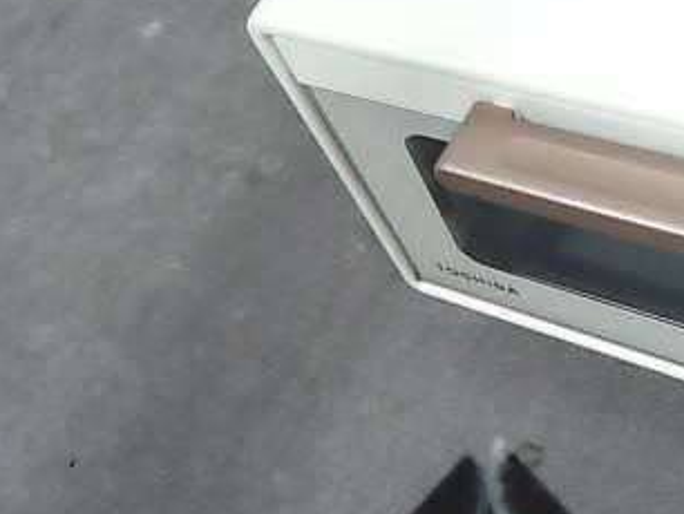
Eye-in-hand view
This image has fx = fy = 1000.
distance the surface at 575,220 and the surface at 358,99 9.6cm
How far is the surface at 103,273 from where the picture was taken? 56.4cm
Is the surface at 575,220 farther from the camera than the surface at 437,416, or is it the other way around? the surface at 437,416
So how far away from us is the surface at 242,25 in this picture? 63.0cm
